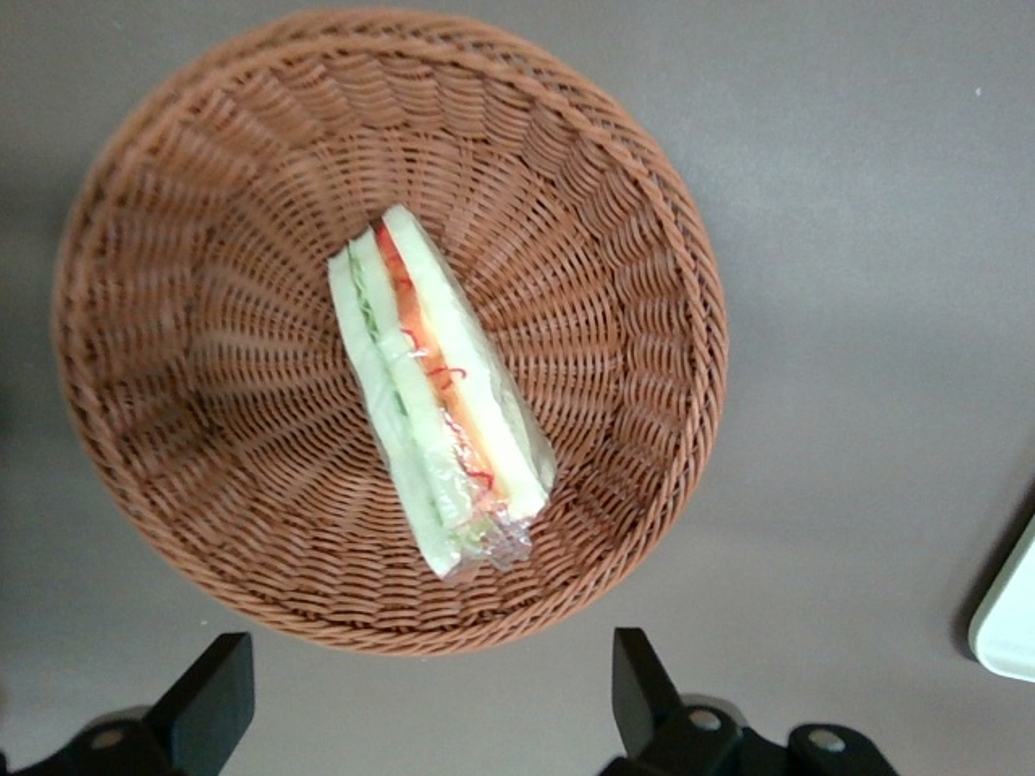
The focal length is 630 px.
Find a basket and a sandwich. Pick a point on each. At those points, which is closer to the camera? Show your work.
Basket: at (178, 485), depth ~ 30.7 cm
Sandwich: at (435, 406), depth ~ 23.7 cm
Compare the depths: 23.7 < 30.7
Closer to the camera: sandwich
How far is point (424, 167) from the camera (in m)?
0.293
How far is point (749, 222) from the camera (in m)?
0.320
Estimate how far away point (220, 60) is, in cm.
23.8
